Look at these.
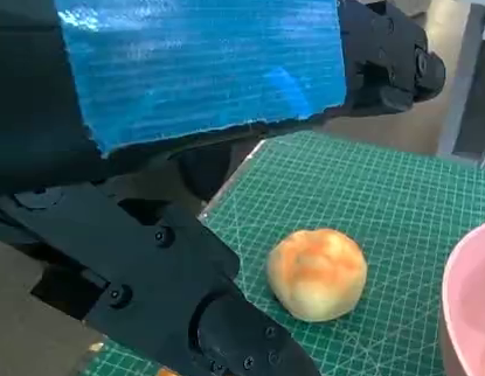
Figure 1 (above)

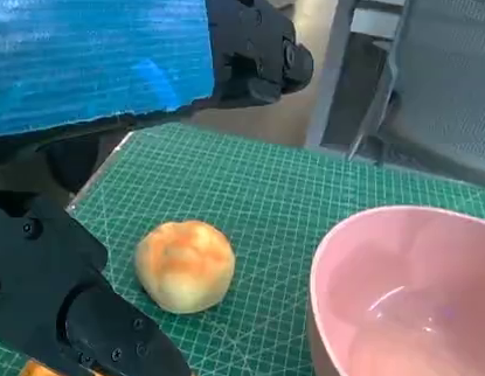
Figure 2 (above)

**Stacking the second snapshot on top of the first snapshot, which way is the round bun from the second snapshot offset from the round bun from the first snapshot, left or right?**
Left.

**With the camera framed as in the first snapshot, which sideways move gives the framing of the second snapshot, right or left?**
Right.

